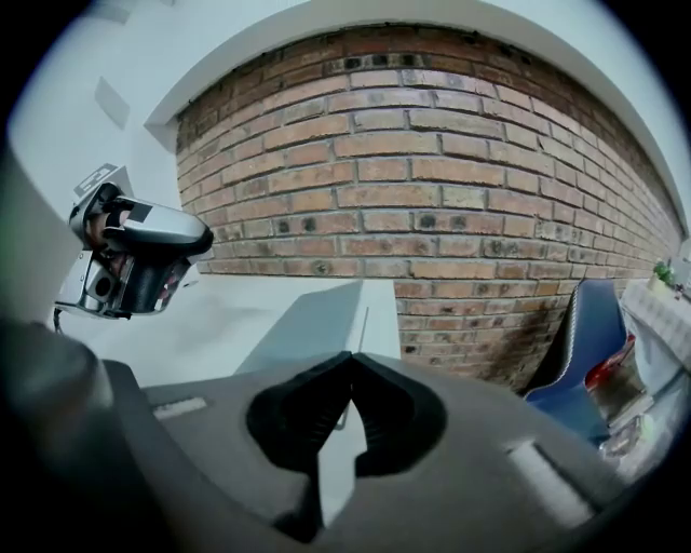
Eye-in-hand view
<question>Depth-wise, pixel <478, 261> or the notebook at <314, 319>: which comes first? Reply in plain English.</question>
<answer>I'd say the notebook at <314, 319>.</answer>
<question>Find the depth of the table at <206, 314>. Measure in metres. Reply in plain English.</question>
<answer>That's 0.306 meters.</answer>
<question>Would pixel <381, 298> be more than 0.6 meters from the camera in this shot? (Y/N)</question>
<answer>N.</answer>
<question>From the camera, how far is pixel <351, 265>? Measure in metres. Reply in plain English.</question>
<answer>0.432 meters, roughly.</answer>
<question>Tell me: pixel <343, 152> or pixel <460, 282>, which is nearer the camera? Reply in plain English.</question>
<answer>The closer one is pixel <343, 152>.</answer>
<question>Quick one: depth of pixel <479, 251>? Measure in metres. Reply in plain English.</question>
<answer>0.348 meters, roughly.</answer>
<question>Has pixel <487, 275> got more than 0.6 meters of space between it and the camera? (Y/N)</question>
<answer>N.</answer>
